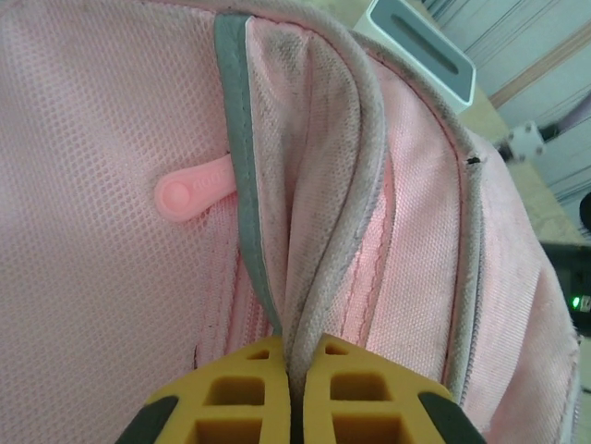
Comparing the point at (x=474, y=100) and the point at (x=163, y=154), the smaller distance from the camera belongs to the point at (x=163, y=154).
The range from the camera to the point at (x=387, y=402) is 6.1 cm.
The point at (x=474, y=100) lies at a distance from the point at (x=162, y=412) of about 70.1 cm.
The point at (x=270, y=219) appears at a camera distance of 10.0 cm.
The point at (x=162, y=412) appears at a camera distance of 6.0 cm.
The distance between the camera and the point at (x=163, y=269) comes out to 11.8 cm.
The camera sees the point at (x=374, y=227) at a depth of 10.3 cm.
